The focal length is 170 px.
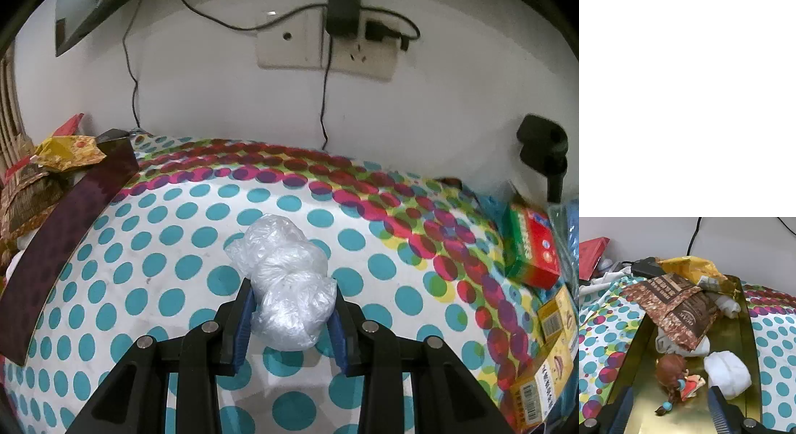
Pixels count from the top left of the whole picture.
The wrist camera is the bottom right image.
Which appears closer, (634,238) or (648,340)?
(648,340)

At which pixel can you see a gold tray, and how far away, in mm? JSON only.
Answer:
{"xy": [642, 402], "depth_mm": 197}

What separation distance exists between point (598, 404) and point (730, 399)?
171 millimetres

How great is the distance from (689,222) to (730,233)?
0.114 m

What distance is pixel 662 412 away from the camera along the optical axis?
0.184 m

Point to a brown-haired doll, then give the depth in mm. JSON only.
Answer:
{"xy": [673, 374], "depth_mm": 189}

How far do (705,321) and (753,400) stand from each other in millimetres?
118

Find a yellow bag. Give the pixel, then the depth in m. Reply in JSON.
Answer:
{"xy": [689, 266], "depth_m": 0.261}

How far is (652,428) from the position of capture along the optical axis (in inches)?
6.84

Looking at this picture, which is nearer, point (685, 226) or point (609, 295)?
point (609, 295)

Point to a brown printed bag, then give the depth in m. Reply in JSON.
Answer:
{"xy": [681, 306], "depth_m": 0.214}

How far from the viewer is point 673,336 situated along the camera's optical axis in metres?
0.193

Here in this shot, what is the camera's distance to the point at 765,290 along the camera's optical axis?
0.438 meters

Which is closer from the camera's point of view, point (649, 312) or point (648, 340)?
point (649, 312)

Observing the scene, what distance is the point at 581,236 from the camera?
526 millimetres

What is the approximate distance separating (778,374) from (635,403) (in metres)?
0.217

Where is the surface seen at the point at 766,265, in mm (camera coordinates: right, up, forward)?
(220, 169, 422)

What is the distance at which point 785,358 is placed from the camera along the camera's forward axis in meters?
0.265

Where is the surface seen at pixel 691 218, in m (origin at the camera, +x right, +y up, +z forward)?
(0.019, 0.296, 0.409)

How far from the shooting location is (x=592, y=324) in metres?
0.309

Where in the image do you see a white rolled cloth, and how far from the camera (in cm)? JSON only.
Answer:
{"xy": [729, 374], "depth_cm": 18.3}

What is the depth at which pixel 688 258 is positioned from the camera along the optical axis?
0.834 ft
